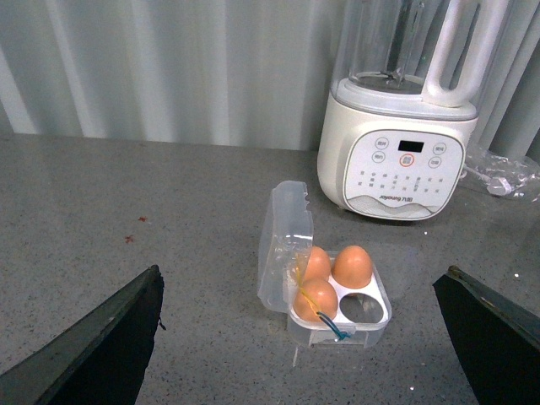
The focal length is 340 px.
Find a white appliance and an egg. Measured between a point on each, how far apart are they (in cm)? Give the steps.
White appliance: pixel (411, 62), depth: about 50.9 cm
Egg: pixel (353, 265), depth: about 34.4 cm
Offset across the image: about 30.8 cm
Depth offset = 50.9 - 34.4 = 16.5 cm
Distance = sqrt(offset across the image^2 + depth offset^2) = sqrt(30.8^2 + 16.5^2) = 34.9 cm
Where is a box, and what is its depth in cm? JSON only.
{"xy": [364, 311], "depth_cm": 32.8}
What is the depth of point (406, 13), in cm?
47.9
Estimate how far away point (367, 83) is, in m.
0.474
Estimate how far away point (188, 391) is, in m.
0.278
